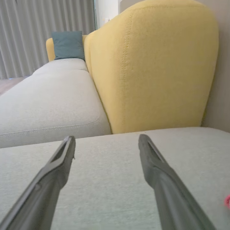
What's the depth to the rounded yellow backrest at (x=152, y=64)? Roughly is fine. 44 cm
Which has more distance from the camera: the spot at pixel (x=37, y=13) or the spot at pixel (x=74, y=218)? the spot at pixel (x=37, y=13)
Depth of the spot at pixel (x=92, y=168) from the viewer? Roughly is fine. 27 cm
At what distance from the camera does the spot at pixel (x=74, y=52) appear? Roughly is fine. 245 cm
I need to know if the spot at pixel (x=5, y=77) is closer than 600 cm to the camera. yes
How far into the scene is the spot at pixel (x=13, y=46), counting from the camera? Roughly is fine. 306 cm
